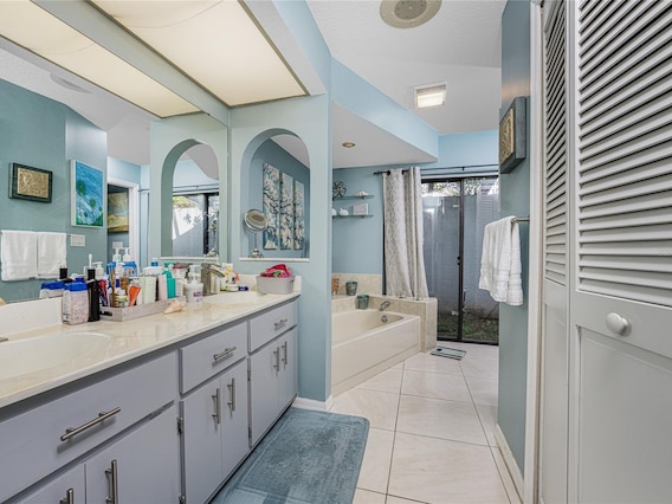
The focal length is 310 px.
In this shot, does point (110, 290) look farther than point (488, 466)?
No

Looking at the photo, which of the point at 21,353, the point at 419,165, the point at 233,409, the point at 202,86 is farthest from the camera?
the point at 419,165

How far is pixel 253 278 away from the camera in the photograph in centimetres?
228

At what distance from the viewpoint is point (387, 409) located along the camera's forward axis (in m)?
2.29

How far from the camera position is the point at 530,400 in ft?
4.42

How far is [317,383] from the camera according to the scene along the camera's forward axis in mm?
2260

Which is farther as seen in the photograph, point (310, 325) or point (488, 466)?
point (310, 325)

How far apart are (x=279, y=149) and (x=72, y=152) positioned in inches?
96.5

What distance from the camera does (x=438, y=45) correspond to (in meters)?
2.16

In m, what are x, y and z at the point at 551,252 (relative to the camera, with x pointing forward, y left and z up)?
(1.19, -0.81, 0.00)

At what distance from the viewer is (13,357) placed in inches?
38.1

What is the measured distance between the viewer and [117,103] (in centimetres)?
153

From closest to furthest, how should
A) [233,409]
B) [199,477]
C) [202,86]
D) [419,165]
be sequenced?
[199,477]
[233,409]
[202,86]
[419,165]

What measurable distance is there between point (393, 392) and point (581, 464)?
180cm

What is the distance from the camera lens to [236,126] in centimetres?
236

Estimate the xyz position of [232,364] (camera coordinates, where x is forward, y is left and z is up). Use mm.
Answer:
(1469, 510, -552)

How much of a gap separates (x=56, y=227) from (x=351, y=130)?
241 cm

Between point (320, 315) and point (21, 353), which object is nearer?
point (21, 353)

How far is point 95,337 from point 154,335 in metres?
0.23

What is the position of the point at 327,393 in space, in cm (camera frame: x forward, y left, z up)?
(227, 7, -105)

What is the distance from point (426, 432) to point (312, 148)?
2084mm

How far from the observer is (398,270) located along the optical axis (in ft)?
13.2

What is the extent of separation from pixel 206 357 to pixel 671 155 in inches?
59.2
